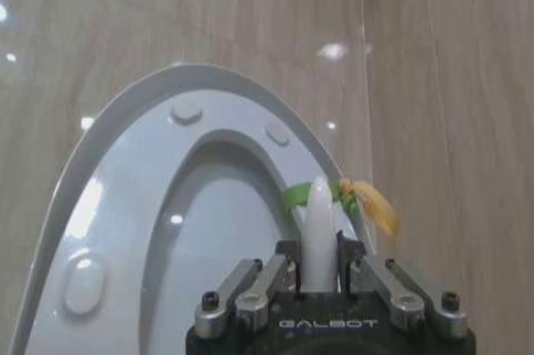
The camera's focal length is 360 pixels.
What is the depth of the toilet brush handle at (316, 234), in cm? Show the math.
Real size: about 1.9 cm
Edges: (300, 234), (335, 234)
Size in pixels = 335 - 300 = 35 px
Distance from the camera = focal length * real size / size in pixels = 360 * 1.9 / 35 = 19.5 cm
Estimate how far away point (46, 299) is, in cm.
30.6
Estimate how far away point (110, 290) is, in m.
0.329
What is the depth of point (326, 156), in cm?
55.8
